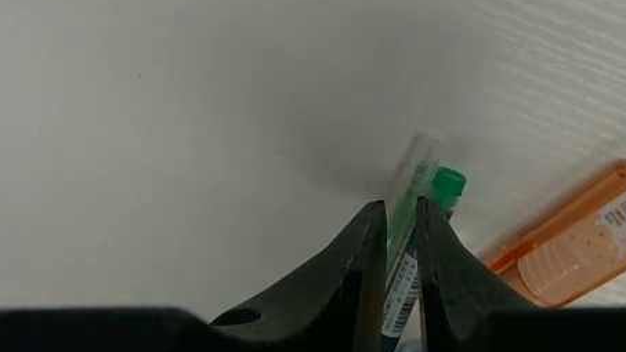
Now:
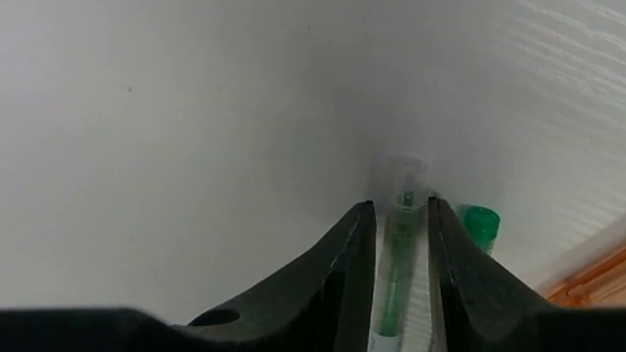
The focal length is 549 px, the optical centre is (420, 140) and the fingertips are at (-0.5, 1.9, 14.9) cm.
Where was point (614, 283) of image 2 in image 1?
[560, 227]
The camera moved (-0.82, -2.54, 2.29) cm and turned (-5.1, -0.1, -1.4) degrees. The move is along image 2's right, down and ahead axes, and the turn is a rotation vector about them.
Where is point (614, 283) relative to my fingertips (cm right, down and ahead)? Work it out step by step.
Match in image 1: (560, 227)
Lens distortion: small
With the camera's turn undone = (560, 227) rotated by (5.1, 0.1, 1.4) degrees = (558, 181)
Disparity in y = 181 - 283 = -102 px
Pixels from centre = 181 - 140 = 41 px
Depth = (focal length * move down - pixels from centre * move ahead) / disparity = (549 * (-2.54) - 41 * 2.29) / (-102) = (-1394.46 - 93.89) / (-102) = -1488.35 / (-102) = 14.6 cm
Right of the camera = (x - centre x) * depth / focal length = (614 - 420) * 14.6 / 549 = 5.2 cm
Down from the camera = (y - centre y) * depth / focal length = (283 - 140) * 14.6 / 549 = 3.8 cm
From the fingertips = (right, down, depth) - fingertips = (5.2, 3.8, 14.6) - (-0.5, 1.9, 14.9) = (5.7, 1.9, -0.3) cm
Between the fingers? no
